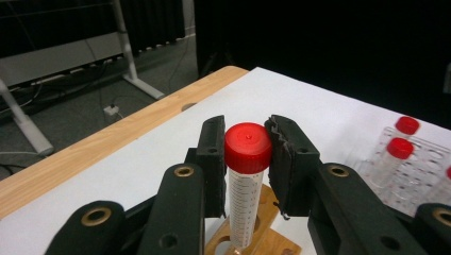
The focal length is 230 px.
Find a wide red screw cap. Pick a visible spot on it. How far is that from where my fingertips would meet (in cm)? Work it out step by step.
Where the fingertips would meet: at (245, 143), depth: about 11.4 cm
Wide red screw cap: at (407, 124), depth: about 25.2 cm
Forward = object depth - fingertip depth = 25.2 - 11.4 = 13.8 cm
Right of the fingertips: about 19.1 cm
Down from the fingertips: about -1.1 cm
Distance = sqrt(forward^2 + right^2 + down^2) = sqrt(13.8^2 + 19.1^2 + (-1.1)^2) = 23.6 cm
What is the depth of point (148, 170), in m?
0.353
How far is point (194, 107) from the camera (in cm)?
48.8
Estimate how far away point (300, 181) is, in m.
0.073
